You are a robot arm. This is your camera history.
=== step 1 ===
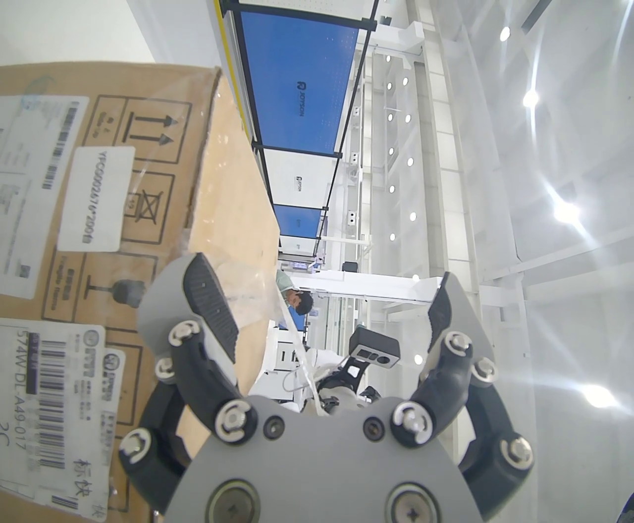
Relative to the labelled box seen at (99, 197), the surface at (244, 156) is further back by 0.07 m.
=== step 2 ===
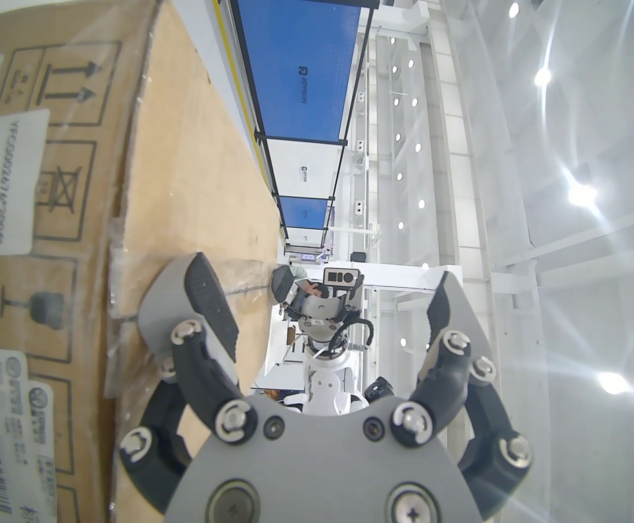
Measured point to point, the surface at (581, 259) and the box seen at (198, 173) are 4.81 m apart.
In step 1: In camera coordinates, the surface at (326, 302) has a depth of 6.93 m.
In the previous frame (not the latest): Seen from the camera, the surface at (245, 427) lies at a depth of 0.06 m.
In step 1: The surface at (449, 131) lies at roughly 5.23 m from the camera.
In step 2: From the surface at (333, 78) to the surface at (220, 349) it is 2.74 m.
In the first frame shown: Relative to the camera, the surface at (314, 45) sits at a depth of 1.88 m.
